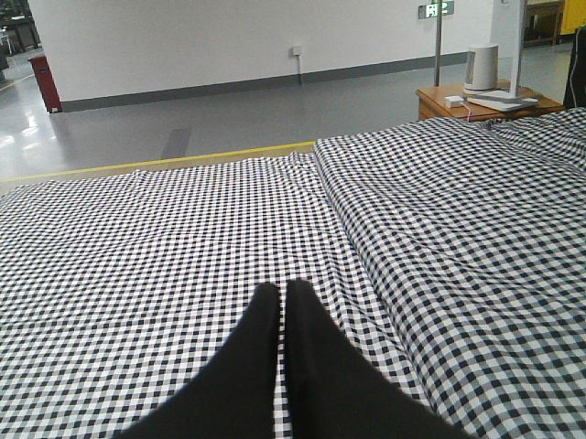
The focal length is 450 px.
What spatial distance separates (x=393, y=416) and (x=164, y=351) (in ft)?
2.38

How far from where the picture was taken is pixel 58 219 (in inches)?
49.49

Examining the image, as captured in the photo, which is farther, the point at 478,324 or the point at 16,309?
the point at 16,309

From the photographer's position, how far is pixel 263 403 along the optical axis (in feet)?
0.25

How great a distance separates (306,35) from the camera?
466.2 cm

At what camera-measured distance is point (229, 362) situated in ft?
0.29

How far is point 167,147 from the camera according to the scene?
3.37 m

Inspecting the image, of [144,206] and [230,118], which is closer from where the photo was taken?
[144,206]

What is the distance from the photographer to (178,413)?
0.07m

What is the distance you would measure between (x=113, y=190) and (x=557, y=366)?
1.23 metres

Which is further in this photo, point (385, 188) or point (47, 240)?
point (47, 240)

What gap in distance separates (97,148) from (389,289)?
10.776ft

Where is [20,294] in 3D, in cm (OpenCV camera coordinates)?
(-54.6, 19.8, 94.6)

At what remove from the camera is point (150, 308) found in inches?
33.22

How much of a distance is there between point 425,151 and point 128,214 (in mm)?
808

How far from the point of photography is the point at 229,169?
1444mm

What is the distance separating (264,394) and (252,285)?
0.81 metres

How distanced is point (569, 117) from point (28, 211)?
164.4 cm

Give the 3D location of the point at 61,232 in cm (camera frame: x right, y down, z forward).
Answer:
(-57.5, 8.6, 118.1)

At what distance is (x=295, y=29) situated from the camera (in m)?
4.63

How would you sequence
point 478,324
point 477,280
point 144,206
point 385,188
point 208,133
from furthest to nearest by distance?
1. point 208,133
2. point 144,206
3. point 385,188
4. point 477,280
5. point 478,324

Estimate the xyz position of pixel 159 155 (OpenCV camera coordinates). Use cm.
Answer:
(-88.0, -31.1, 321.8)

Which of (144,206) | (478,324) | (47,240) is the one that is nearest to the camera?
(478,324)
